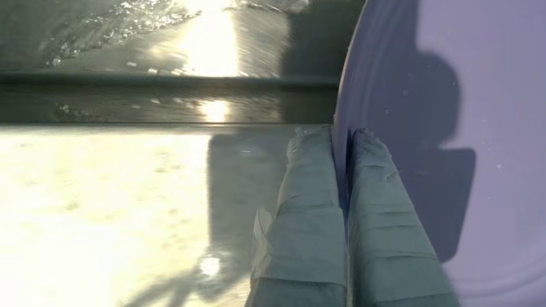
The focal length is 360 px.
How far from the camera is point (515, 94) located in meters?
0.165

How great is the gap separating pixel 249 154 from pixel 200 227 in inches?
1.67

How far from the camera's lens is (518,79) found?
0.533ft

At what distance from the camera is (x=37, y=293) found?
0.175 meters

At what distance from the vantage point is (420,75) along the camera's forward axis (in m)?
0.146

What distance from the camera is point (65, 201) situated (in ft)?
0.549

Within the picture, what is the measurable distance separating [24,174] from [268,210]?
0.353 ft

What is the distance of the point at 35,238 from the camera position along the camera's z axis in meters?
0.170

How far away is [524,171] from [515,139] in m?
0.021

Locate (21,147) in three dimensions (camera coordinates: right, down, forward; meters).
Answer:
(-0.107, -0.003, 0.161)

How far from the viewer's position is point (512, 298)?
185mm

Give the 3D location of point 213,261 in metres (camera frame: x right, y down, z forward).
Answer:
(-0.029, 0.053, 0.177)

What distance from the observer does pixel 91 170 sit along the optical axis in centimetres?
16.5

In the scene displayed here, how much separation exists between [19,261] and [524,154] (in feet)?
0.833

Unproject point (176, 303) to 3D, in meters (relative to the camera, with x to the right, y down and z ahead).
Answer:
(-0.047, 0.075, 0.180)

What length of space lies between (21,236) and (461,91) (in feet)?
0.686

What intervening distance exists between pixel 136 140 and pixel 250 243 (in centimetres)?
7.1

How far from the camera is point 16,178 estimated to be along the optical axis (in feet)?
0.538
